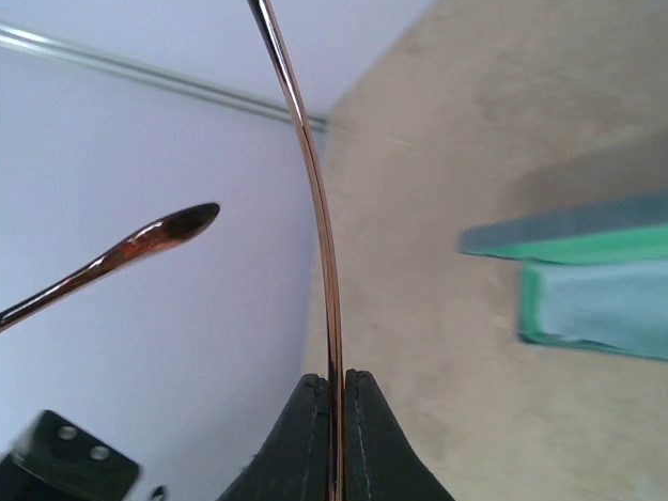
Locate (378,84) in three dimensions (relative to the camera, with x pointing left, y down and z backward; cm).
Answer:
(-7.3, -26.8, -67.4)

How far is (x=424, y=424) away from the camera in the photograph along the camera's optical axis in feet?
1.453

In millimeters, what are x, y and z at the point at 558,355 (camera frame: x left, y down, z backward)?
(-169, 79, -313)

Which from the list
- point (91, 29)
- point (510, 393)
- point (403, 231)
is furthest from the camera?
point (91, 29)

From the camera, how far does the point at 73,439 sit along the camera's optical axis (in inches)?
8.93

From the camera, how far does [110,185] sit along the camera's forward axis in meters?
0.738

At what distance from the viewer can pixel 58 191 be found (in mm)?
703

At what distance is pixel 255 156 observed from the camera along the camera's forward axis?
849mm

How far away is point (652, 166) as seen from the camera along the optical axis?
0.885ft

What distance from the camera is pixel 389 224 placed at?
22.64 inches

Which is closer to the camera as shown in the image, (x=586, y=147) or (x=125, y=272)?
(x=586, y=147)

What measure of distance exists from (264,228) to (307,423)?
0.786 meters

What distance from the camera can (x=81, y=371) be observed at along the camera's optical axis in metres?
0.693

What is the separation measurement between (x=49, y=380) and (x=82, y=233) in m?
0.246

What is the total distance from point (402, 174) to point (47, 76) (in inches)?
25.01

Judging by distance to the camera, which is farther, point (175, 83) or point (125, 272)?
point (175, 83)

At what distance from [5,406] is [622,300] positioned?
0.822 metres

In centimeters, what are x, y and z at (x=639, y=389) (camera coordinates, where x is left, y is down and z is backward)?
(-19.1, 8.7, -25.8)

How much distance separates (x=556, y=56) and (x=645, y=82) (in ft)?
0.300

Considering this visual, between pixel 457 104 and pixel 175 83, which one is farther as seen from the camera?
pixel 175 83

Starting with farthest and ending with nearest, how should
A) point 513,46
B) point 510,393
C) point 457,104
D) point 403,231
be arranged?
point 403,231 → point 457,104 → point 513,46 → point 510,393

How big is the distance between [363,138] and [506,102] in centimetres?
31.9

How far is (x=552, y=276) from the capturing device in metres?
0.324
